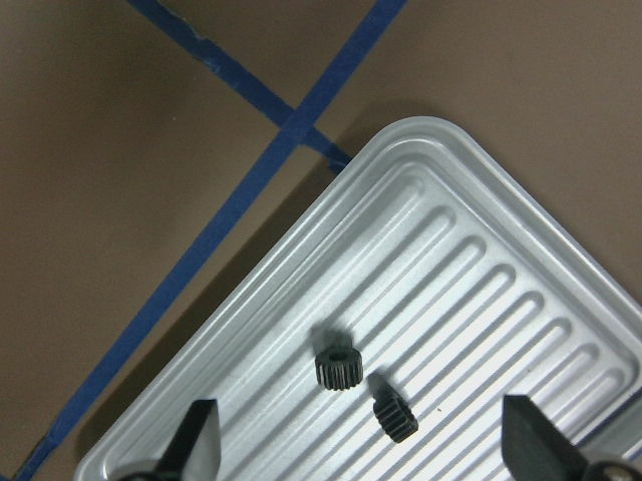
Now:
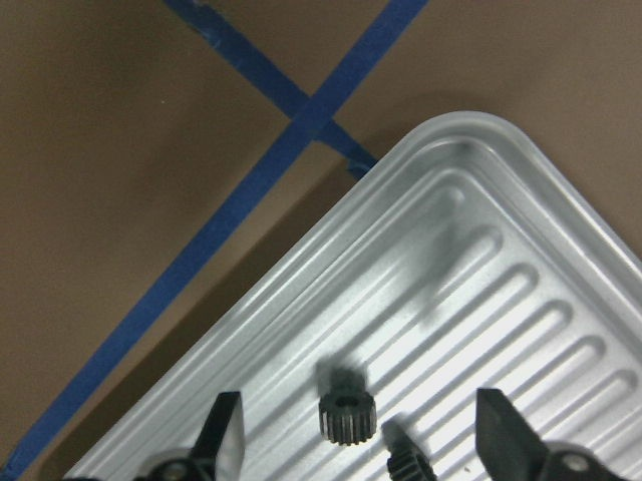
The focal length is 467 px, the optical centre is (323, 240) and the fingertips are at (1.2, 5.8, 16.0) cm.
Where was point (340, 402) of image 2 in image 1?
[332, 357]
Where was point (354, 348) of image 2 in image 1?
[341, 313]
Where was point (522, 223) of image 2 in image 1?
[470, 203]
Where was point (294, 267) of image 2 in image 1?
[288, 248]
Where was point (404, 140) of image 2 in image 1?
[372, 141]
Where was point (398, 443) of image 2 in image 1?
[381, 391]
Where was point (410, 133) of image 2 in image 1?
[376, 136]
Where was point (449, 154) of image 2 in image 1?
[409, 151]
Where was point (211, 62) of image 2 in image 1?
[213, 85]
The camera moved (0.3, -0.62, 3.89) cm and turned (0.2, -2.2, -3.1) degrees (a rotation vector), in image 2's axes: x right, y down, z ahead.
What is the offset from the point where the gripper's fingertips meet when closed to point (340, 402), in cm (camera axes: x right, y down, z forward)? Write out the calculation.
Match in image 1: (332, 357)
Lens distortion: small
With the camera's turn undone = (332, 357) rotated by (-0.2, 2.2, 3.1) degrees = (344, 360)
Parallax in y = 360 - 402 = -42 px
Pixels from centre = 360 - 240 = 120 px
Depth = (focal length * move down - pixels from centre * move ahead) / parallax = (467 * (-0.62) - 120 * 3.89) / (-42) = (-289.54 - 466.8) / (-42) = -756.34 / (-42) = 18.0 cm
Right of the camera = (x - centre x) * depth / focal length = (340 - 323) * 18.0 / 467 = 0.7 cm
Down from the camera = (y - centre y) * depth / focal length = (402 - 240) * 18.0 / 467 = 6.2 cm
From the fingertips = (right, down, depth) - fingertips = (0.7, 6.2, 18.0) - (1.2, 5.8, 16.0) = (-0.5, 0.4, 2.0) cm
Would closing now pinch that exact spot? no
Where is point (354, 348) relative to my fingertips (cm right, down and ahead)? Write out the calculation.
Match in image 1: (341, 313)
Lens distortion: small
With the camera's turn undone = (341, 313) rotated by (-0.2, 2.2, 3.1) degrees = (355, 316)
Parallax in y = 316 - 348 = -32 px
Pixels from centre = 316 - 240 = 76 px
Depth = (focal length * move down - pixels from centre * move ahead) / parallax = (467 * (-0.62) - 76 * 3.89) / (-32) = (-289.54 - 295.64) / (-32) = -585.18 / (-32) = 18.3 cm
Right of the camera = (x - centre x) * depth / focal length = (354 - 323) * 18.3 / 467 = 1.2 cm
Down from the camera = (y - centre y) * depth / focal length = (348 - 240) * 18.3 / 467 = 4.2 cm
From the fingertips = (right, down, depth) - fingertips = (1.2, 4.2, 18.3) - (1.2, 5.8, 16.0) = (0.0, -1.6, 2.3) cm
Would closing now pinch that exact spot? no
